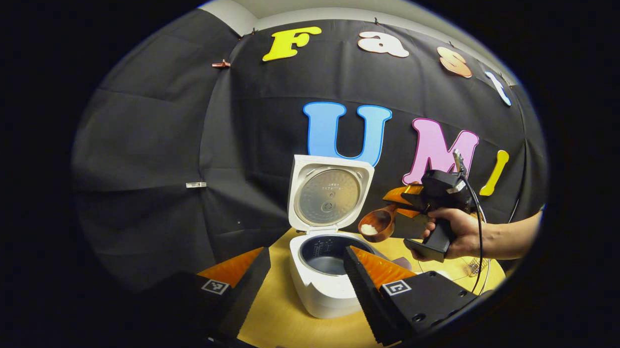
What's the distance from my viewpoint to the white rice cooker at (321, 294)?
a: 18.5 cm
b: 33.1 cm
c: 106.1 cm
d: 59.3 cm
a: 18.5 cm
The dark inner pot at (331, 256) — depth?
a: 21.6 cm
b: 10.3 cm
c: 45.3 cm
c: 45.3 cm
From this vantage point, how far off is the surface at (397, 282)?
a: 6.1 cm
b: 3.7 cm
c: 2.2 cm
a: 6.1 cm
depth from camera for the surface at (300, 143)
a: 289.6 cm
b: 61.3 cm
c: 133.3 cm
b: 61.3 cm
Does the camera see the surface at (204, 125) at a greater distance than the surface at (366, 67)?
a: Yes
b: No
a: Yes
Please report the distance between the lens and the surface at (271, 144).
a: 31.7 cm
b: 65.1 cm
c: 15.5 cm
b: 65.1 cm
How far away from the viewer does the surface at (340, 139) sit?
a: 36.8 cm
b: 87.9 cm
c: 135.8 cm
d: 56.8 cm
d: 56.8 cm
